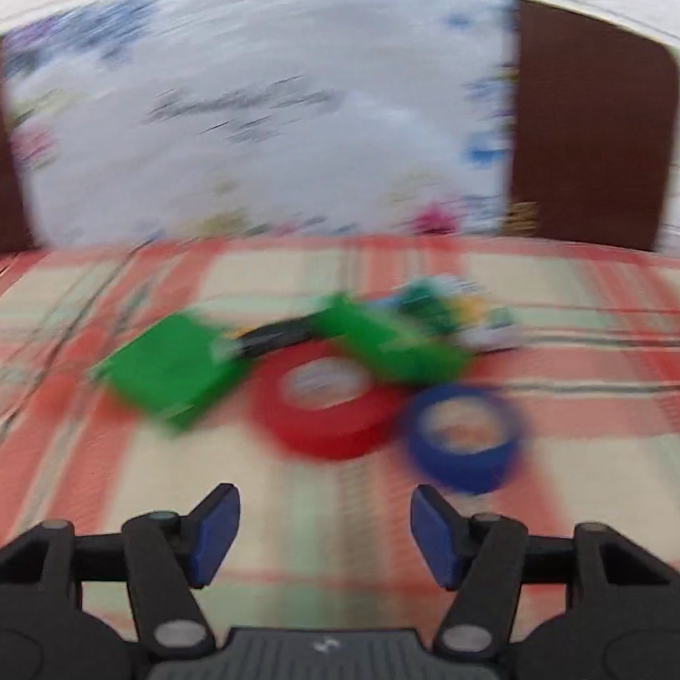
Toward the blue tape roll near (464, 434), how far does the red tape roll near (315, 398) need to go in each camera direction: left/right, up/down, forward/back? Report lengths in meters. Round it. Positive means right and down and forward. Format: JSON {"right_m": 0.06, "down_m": 0.01, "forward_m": -0.02}
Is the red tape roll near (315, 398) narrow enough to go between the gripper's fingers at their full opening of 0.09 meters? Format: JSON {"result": true}
